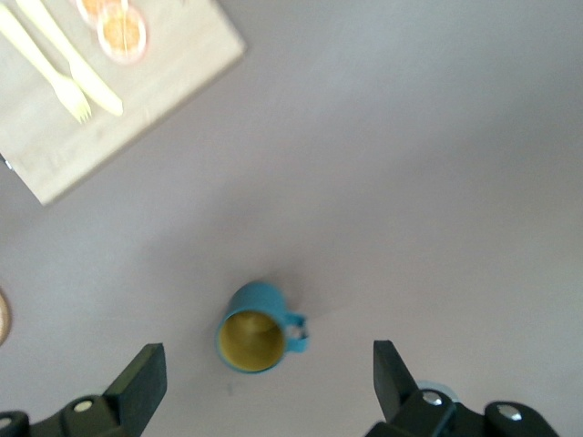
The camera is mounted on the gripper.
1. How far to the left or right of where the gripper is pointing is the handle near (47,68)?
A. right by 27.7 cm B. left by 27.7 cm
B. left by 27.7 cm
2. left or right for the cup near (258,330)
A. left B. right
A. left
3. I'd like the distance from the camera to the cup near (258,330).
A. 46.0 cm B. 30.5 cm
A. 46.0 cm
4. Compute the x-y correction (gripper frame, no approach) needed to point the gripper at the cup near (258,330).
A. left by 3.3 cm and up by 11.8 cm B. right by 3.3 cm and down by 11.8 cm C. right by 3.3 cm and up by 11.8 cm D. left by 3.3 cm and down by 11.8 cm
D. left by 3.3 cm and down by 11.8 cm
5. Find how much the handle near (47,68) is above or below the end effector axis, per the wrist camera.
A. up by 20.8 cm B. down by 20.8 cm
A. up by 20.8 cm
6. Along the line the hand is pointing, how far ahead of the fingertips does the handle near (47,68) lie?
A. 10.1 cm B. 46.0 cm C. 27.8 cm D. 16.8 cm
C. 27.8 cm
